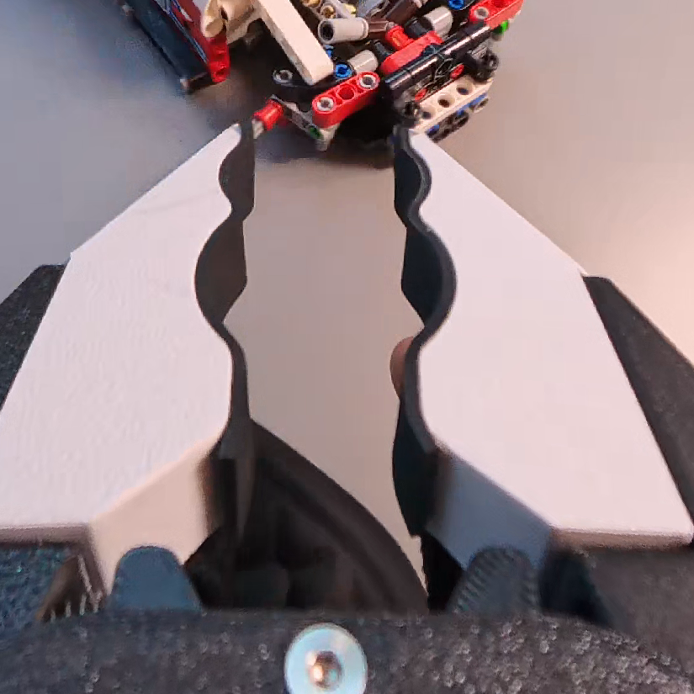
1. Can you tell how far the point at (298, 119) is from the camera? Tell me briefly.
Close to 20.5 centimetres.
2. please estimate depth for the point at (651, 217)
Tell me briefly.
About 22.1 centimetres.
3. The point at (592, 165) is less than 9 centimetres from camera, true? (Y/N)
N
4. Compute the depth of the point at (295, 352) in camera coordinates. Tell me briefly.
Depth: 20.4 centimetres.
